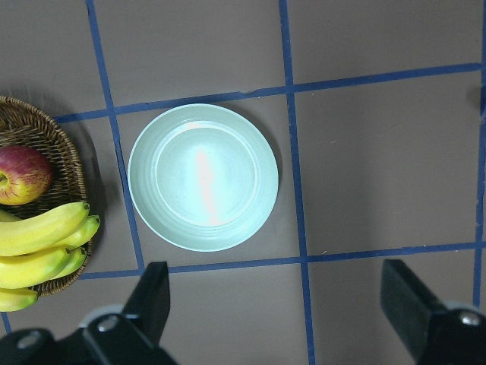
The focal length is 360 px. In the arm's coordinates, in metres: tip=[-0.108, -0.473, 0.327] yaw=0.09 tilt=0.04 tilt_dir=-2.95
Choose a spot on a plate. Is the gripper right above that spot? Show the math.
Plate: at (203, 172)
Where the gripper would land: (272, 162)
Offset right in the picture ≈ -0.094 m
Offset up in the picture ≈ -0.017 m
Picture right, in the arm's axes = (cos(yaw), sin(yaw)) = (cos(0.09), sin(0.09)) = (0.996, 0.090)
Picture up, in the arm's axes = (-sin(yaw), cos(yaw)) = (-0.090, 0.996)
Move = offset right · picture right + offset up · picture up = -0.094 · (0.996, 0.090) + (-0.017) · (-0.090, 0.996) = (-0.092, -0.025) m
New position = tip + move = (-0.108, -0.473) + (-0.092, -0.025) = (-0.200, -0.498) m
Length of the move = √((-0.092)² + (-0.025)²) = 0.095 m
Lined up (within 0.02 m)? 0.095 ≥ 0.02, so no
